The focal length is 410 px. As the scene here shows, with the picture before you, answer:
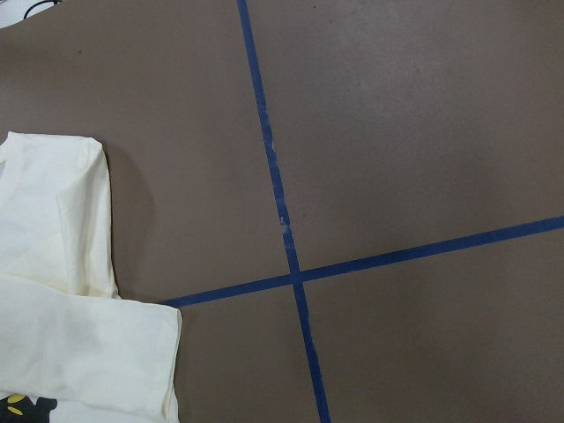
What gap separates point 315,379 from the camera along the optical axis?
1.249 ft

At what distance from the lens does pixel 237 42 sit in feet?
1.451

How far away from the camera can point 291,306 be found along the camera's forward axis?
395 mm

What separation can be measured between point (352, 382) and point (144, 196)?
29.0 centimetres

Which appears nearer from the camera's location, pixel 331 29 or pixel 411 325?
pixel 411 325

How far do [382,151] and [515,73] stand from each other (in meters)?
0.131

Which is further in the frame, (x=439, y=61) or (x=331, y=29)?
(x=331, y=29)

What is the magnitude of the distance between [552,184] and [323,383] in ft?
0.872

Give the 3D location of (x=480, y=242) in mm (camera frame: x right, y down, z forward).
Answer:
(172, 28, 355)

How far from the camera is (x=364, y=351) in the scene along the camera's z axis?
1.220ft

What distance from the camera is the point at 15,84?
528mm

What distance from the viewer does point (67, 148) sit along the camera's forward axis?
1.617ft

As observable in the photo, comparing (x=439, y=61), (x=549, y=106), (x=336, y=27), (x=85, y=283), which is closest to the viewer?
(x=549, y=106)

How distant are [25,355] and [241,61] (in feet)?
1.370

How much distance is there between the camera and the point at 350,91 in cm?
40.1

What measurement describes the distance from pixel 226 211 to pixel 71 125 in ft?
0.768

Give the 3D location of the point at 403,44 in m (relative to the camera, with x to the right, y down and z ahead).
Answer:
(0.115, -0.159, 0.391)

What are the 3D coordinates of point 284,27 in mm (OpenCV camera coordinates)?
(1, -192, 428)

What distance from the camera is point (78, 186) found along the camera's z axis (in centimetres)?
47.8

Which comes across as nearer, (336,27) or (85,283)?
(336,27)

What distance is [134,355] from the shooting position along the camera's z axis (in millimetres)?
427

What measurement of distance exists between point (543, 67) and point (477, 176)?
110 mm

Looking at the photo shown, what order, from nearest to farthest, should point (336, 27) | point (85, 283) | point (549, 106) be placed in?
point (549, 106), point (336, 27), point (85, 283)
